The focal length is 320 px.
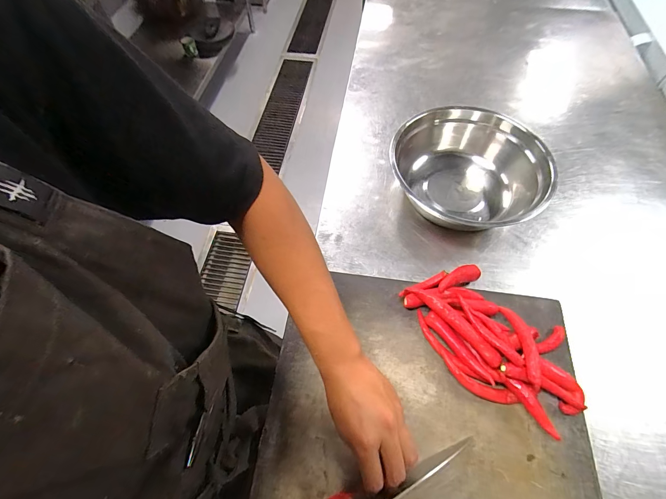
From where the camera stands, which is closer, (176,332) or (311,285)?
(176,332)

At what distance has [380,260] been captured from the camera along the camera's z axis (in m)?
0.506

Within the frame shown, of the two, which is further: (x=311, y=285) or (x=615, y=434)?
(x=615, y=434)

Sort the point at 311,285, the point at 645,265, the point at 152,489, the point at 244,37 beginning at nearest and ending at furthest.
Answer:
the point at 152,489, the point at 311,285, the point at 645,265, the point at 244,37

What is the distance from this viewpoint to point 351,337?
0.356 m

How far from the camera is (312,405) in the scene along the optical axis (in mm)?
389

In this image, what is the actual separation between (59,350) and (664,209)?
0.818m

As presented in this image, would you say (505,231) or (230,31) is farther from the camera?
(230,31)

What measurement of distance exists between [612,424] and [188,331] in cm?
50.6

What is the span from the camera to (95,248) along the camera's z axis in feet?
0.575

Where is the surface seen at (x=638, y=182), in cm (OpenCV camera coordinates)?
(56.0, -12.2, 58.0)

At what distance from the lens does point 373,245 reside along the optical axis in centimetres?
51.8

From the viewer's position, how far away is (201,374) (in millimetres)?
237

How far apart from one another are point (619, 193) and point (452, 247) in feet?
1.113

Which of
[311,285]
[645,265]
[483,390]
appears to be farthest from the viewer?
[645,265]

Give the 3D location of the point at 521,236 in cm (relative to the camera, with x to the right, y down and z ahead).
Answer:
(31.1, -2.2, 52.2)

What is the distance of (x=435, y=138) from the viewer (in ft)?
1.944

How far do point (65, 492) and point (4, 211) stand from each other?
0.157 metres

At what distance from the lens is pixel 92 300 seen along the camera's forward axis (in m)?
0.164

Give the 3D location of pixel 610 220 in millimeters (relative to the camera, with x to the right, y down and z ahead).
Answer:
(472, -49, 541)

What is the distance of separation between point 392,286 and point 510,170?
285mm

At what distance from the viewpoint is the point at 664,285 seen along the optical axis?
0.486 m

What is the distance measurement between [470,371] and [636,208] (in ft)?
1.493
